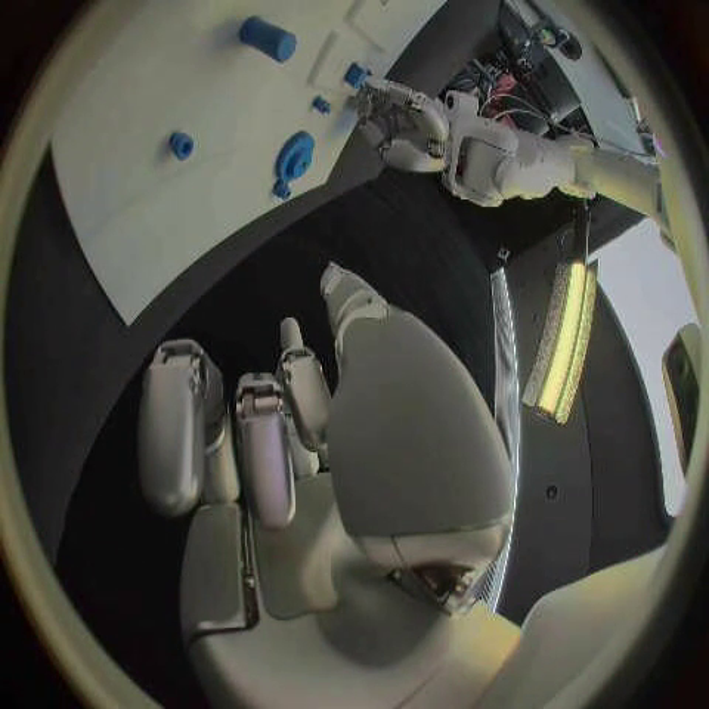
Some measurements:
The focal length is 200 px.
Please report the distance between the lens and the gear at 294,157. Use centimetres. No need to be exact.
19
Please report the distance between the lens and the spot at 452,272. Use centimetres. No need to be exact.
141
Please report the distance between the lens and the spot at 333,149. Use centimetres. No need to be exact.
27
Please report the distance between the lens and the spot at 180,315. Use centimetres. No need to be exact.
23
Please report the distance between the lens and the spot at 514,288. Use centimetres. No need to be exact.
163
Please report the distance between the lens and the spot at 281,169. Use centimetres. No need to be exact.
20
